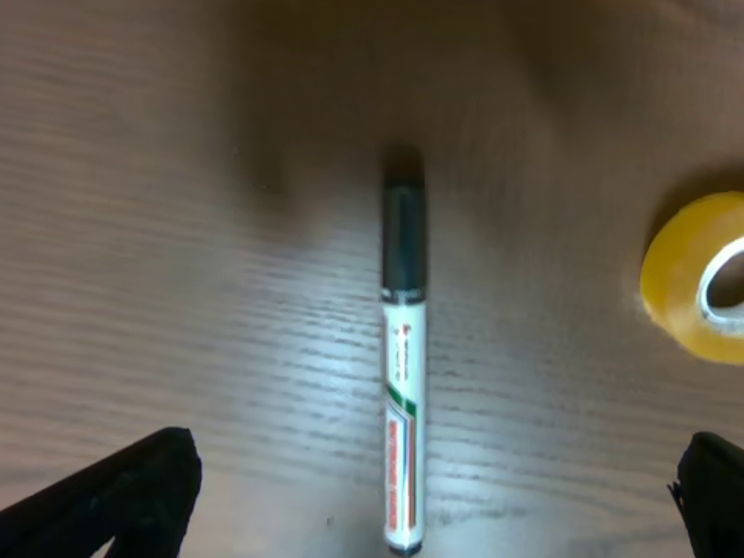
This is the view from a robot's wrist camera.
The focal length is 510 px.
**Question:** Is the gripper pointing at the tape roll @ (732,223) tightly enough, meaning within 4.1 centimeters?
1. Yes 2. No
**Answer:** 2

